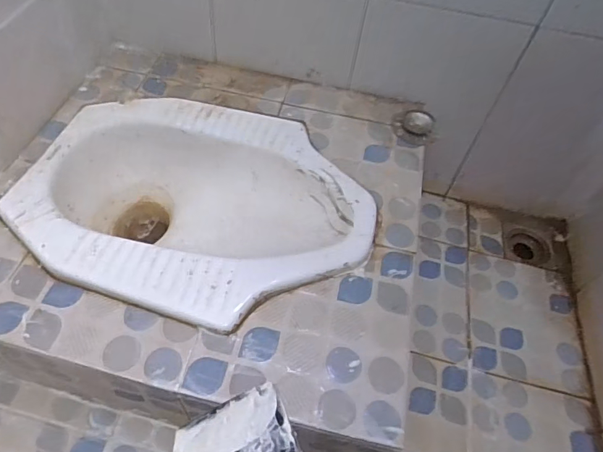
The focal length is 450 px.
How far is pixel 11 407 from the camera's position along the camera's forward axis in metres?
0.630

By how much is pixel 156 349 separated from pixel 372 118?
514 millimetres

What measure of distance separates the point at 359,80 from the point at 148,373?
2.114 feet

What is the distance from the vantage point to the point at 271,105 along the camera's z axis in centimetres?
76.8

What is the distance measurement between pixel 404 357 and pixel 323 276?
0.137 metres

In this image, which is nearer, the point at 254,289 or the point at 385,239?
the point at 254,289

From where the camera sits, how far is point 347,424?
1.571 feet

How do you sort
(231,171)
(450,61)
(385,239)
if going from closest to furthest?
(385,239), (231,171), (450,61)

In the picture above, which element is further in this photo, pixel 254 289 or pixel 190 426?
pixel 254 289

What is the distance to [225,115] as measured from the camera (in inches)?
28.83

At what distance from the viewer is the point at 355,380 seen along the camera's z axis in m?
0.510

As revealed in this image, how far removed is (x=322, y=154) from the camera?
2.350ft

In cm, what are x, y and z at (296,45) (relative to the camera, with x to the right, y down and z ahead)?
(-0.8, -31.1, 77.4)

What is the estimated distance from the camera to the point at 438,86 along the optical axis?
826 millimetres

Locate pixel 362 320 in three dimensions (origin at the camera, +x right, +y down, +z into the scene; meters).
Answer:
(0.075, 0.116, 0.557)

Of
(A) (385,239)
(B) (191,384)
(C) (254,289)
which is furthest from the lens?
(A) (385,239)

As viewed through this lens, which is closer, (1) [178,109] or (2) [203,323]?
(2) [203,323]

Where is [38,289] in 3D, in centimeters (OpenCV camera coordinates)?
(-31.7, 7.7, 53.3)

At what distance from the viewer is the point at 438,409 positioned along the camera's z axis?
71.0 cm

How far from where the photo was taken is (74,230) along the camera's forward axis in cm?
57.3

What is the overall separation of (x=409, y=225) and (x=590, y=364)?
423 millimetres

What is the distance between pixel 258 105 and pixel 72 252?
38.4 centimetres

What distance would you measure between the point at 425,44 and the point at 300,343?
1.862 ft
